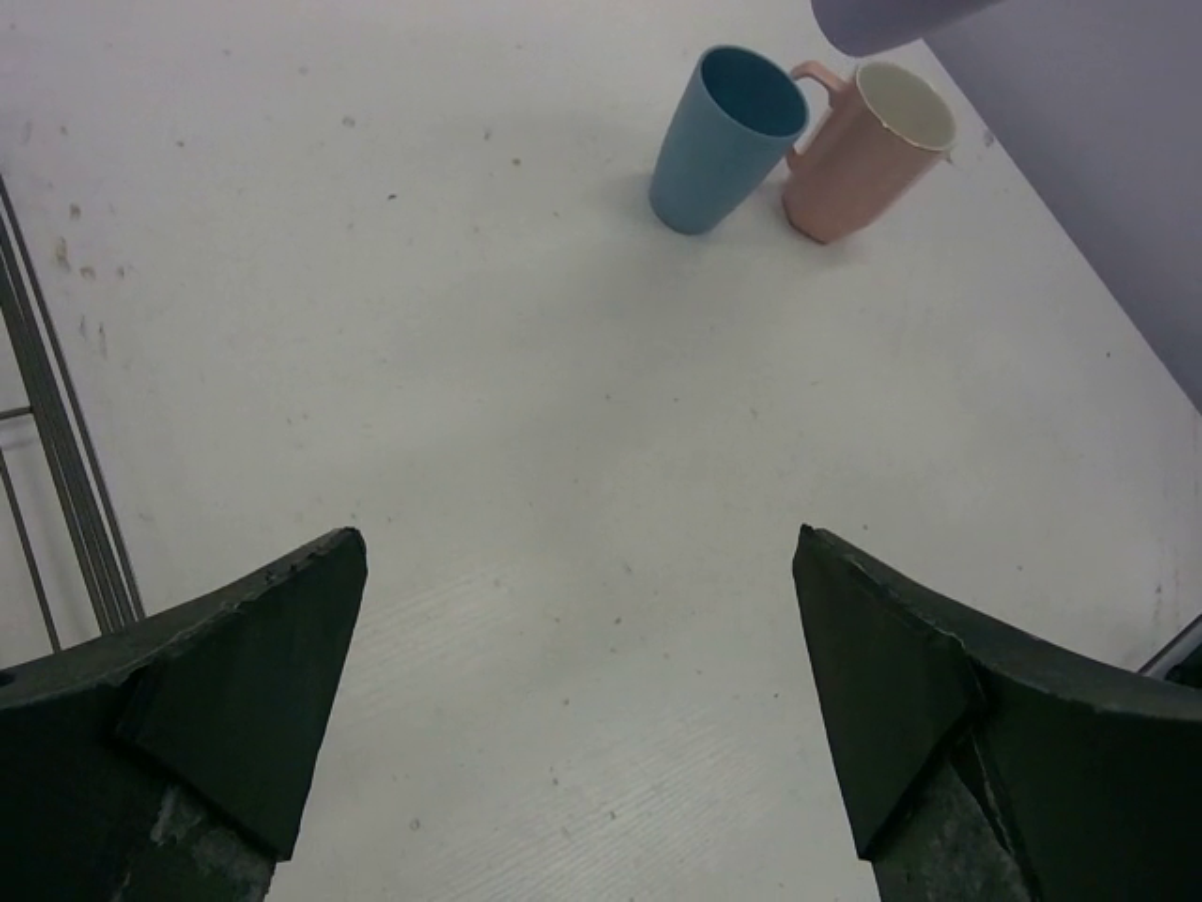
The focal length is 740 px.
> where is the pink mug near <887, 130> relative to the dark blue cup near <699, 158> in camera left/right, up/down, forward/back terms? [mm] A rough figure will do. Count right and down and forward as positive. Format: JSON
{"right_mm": 124, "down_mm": -26, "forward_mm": 16}
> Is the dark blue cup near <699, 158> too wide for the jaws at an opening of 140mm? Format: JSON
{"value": false}
